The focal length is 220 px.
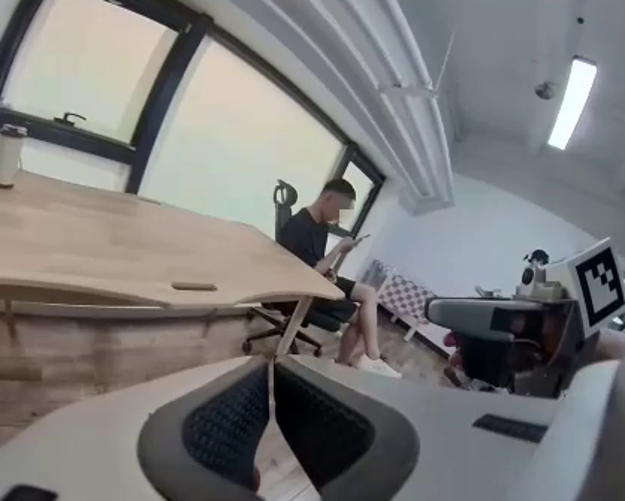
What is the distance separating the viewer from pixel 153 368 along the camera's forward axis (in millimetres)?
866

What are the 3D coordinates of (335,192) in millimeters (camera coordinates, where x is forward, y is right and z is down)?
(1292, 139, -337)

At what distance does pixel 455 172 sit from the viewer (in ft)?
10.234

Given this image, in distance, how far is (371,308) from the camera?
4.744 ft

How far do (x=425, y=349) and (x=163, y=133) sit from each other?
3.694 meters

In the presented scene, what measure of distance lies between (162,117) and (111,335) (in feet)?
4.020

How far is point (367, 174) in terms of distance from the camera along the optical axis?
2558 millimetres

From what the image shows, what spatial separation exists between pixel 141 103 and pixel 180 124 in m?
0.255

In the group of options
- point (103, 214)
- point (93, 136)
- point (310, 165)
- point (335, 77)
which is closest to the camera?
point (103, 214)

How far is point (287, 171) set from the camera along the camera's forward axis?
179.8 cm

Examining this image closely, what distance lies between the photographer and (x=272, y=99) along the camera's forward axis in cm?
140.3

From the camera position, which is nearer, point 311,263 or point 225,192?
point 311,263

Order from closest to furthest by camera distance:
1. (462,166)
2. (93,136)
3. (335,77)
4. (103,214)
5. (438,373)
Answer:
(103,214)
(93,136)
(335,77)
(438,373)
(462,166)

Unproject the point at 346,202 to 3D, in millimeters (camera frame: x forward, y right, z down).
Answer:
(1314, 200, -279)

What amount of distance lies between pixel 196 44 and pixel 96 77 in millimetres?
568

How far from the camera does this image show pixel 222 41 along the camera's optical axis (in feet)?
3.115

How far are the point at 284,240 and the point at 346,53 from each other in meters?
1.263

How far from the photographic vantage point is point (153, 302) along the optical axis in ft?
1.187

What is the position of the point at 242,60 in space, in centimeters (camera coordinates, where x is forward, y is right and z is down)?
(111.6, -39.2, -121.0)

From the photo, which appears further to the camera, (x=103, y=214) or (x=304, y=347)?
(x=304, y=347)

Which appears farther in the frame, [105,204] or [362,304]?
[362,304]

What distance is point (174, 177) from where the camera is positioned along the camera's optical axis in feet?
3.870

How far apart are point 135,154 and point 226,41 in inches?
34.17
